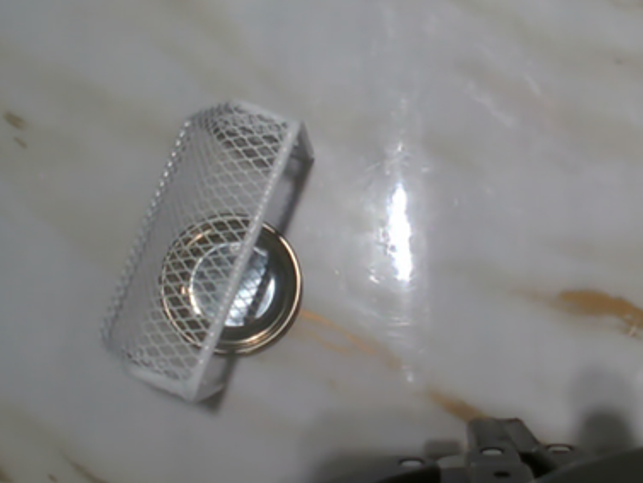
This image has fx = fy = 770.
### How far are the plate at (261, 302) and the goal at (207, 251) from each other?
3.4 cm.

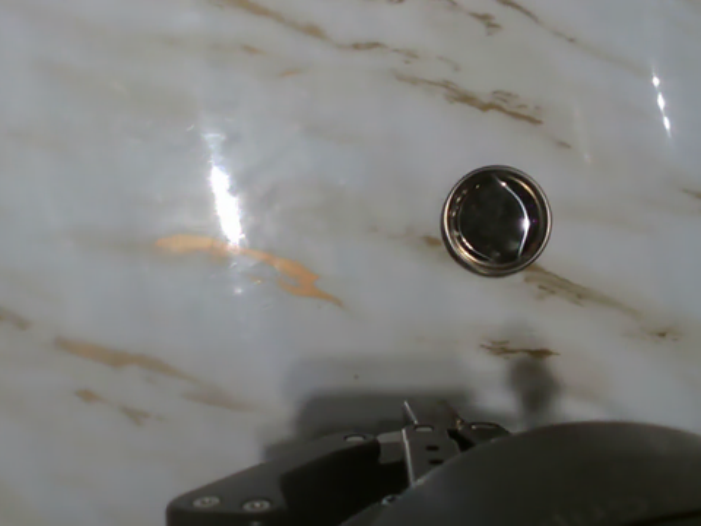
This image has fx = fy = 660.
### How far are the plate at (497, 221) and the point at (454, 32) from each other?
11.2 cm.

